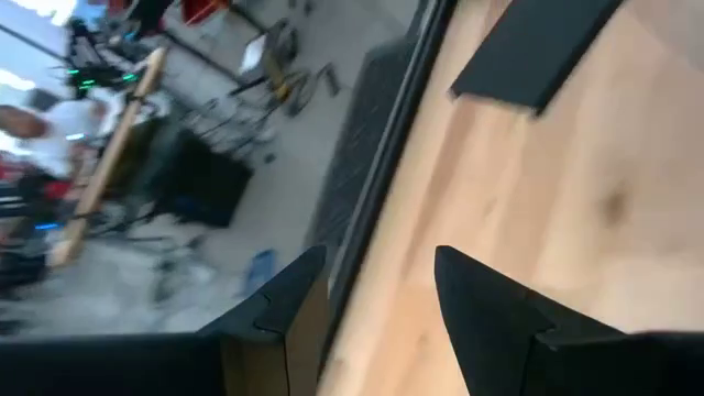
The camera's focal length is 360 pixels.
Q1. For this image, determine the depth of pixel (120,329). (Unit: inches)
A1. Approximately 123.7 inches

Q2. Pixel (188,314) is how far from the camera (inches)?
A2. Approximately 96.6 inches

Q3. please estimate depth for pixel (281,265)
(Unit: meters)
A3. Approximately 1.953 meters

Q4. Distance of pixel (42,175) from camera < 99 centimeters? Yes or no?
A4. No

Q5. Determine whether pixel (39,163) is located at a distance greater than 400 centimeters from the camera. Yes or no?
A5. No

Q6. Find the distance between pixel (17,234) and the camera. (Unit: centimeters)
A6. Approximately 236.9 centimeters

